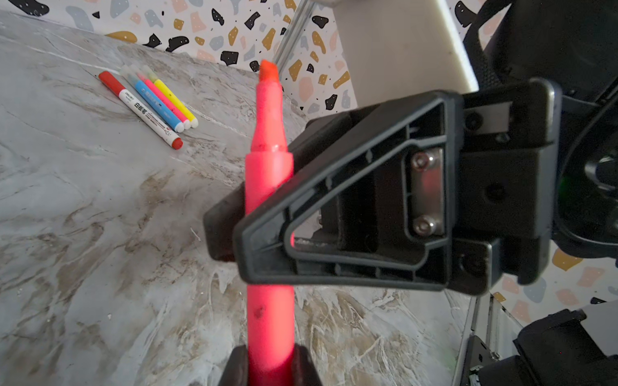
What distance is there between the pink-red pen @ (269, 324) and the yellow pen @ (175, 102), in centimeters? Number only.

41.6

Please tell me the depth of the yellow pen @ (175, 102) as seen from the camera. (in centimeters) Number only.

41.0

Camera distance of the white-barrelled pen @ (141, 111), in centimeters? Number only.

35.0

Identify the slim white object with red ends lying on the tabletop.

It is a marker pen with a white barrel and red ends.

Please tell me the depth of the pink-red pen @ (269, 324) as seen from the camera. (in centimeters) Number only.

8.2

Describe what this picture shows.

An uncapped pink-red highlighter is held upright between dark gripper fingers at the bottom and a large black gripper from the right, above a grey marbled surface with several colourful pens lying near a terrazzo-patterned backdrop.

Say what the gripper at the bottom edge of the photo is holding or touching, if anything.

It is holding an uncapped pink-red highlighter upright.

